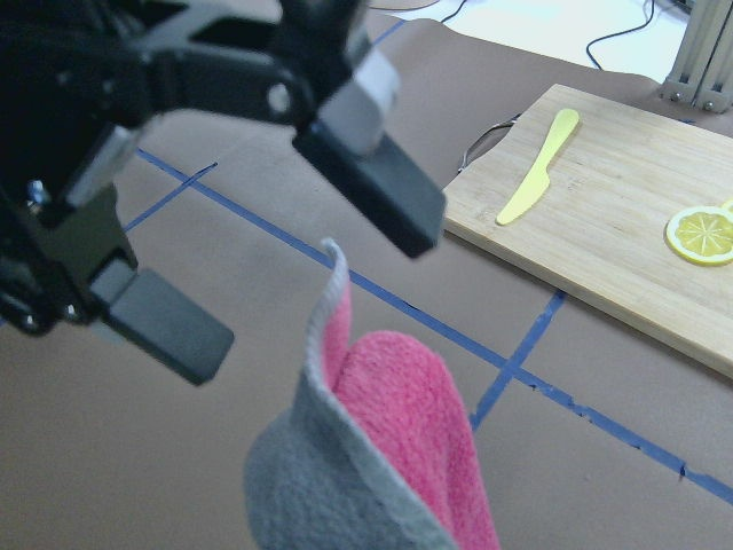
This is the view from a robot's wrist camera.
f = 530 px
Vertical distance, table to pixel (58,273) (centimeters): 25
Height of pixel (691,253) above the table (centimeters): 2
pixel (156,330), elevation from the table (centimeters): 22
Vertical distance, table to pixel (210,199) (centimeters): 0
